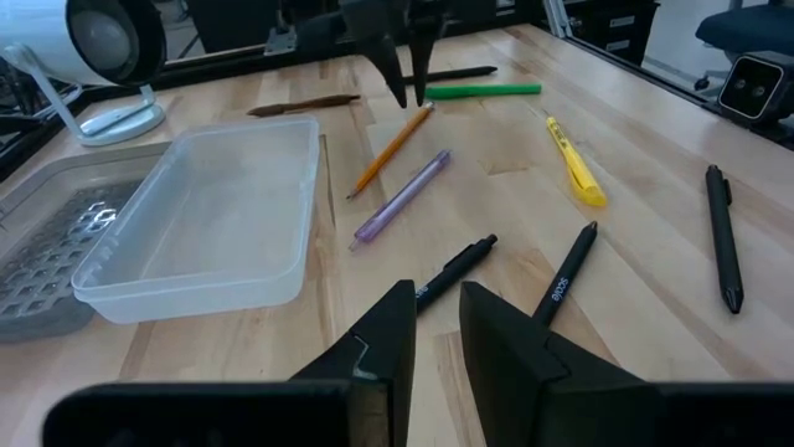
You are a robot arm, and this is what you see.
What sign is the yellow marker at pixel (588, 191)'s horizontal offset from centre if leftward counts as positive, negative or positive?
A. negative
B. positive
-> A
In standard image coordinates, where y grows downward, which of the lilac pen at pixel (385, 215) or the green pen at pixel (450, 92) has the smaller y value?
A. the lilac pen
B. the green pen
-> B
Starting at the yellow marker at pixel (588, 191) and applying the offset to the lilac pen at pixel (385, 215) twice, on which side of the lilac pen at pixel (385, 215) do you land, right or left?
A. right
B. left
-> B
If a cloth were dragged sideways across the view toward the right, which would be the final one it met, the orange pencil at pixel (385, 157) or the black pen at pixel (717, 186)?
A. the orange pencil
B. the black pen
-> B
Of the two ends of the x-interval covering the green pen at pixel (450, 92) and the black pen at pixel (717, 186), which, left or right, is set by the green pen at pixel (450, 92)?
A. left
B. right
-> A
